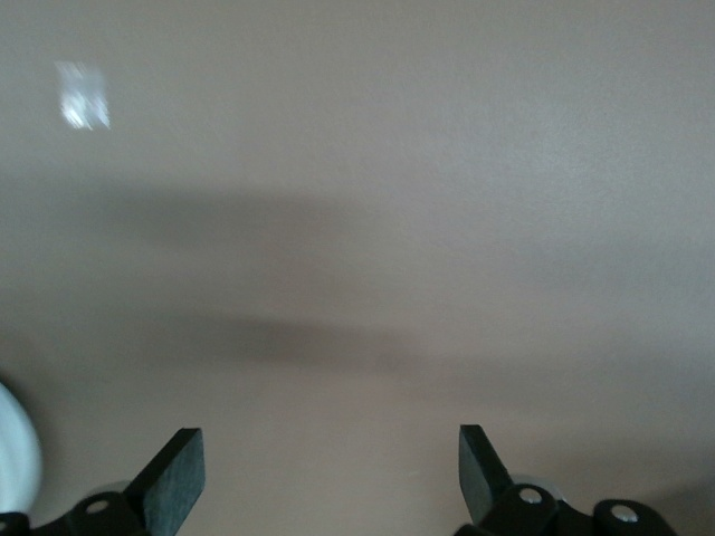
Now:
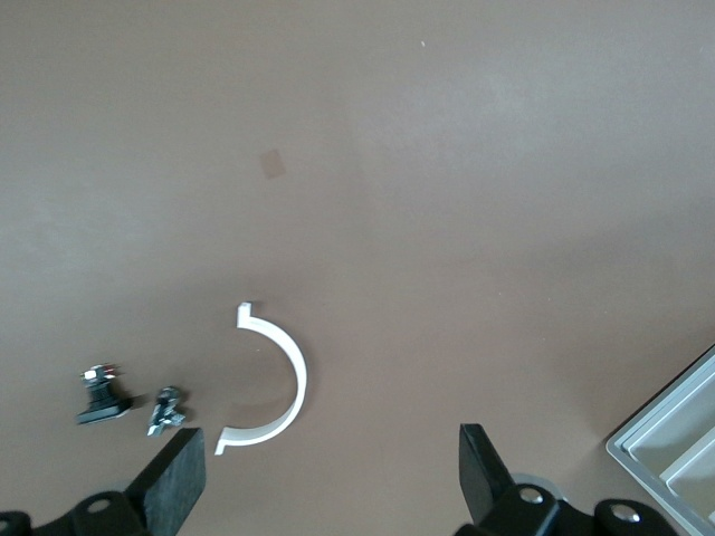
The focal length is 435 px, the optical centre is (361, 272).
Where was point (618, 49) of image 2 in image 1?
out of view
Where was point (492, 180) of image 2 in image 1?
[475, 288]
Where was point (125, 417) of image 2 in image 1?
out of view
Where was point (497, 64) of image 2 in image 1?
[568, 88]
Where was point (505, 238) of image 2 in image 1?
[459, 391]
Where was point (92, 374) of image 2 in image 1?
out of view
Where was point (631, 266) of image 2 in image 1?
hidden
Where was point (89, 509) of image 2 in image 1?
on the gripper
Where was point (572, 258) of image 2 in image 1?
[555, 462]
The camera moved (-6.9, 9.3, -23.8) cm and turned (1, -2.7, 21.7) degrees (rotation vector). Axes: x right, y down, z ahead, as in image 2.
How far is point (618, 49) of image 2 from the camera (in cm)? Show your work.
Same point in image 1: out of view, so can't triangulate
Depth: about 48.8 cm
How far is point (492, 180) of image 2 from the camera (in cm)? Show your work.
Same point in image 1: (475, 288)
Lens distortion: small
Without the rotation = (475, 288) rotated by (-1, 2.7, -21.7) degrees = (496, 248)
Parallax in y = 248 - 180 = 68 px
Pixels from centre = 248 - 272 = -24 px
Depth = (focal length * move down - pixels from centre * move ahead) / parallax = (435 * 9.3 - (-24) * (-23.8)) / 68 = (4045.5 - 571.2) / 68 = 3474.3 / 68 = 51.1 cm
